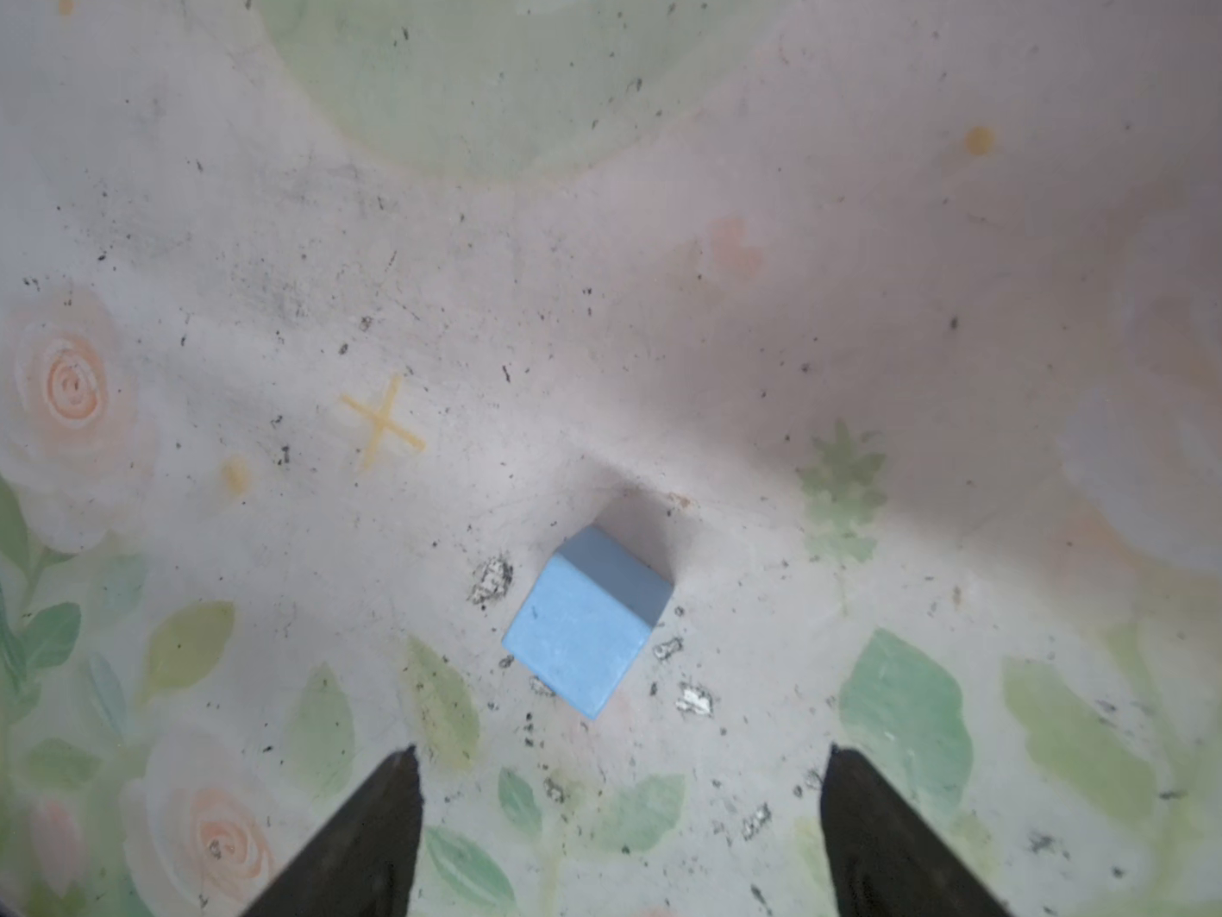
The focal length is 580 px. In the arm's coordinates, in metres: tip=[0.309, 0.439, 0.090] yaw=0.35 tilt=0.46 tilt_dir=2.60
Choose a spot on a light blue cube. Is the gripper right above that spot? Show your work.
Light blue cube: at (589, 614)
Spot straight below the gripper: (694, 611)
Offset right in the image: about -0.022 m
Offset up in the image: about 0.008 m
Image right, in the arm's axes = (cos(yaw), sin(yaw)) = (cos(0.35), sin(0.35)) = (0.939, 0.343)
Image up, in the arm's axes = (-sin(yaw), cos(yaw)) = (-0.343, 0.939)
Move = offset right * image right + offset up * image up = -0.022 * (0.939, 0.343) + 0.008 * (-0.343, 0.939) = (-0.023, 0.000) m
Goal = tip + move = (0.309, 0.439) + (-0.023, 0.000) = (0.286, 0.439) m
Distance to move = sqrt((-0.023)^2 + 0.000^2) = 0.023 m
Lined up (within 0.02 m)? 0.023 >= 0.02, so no
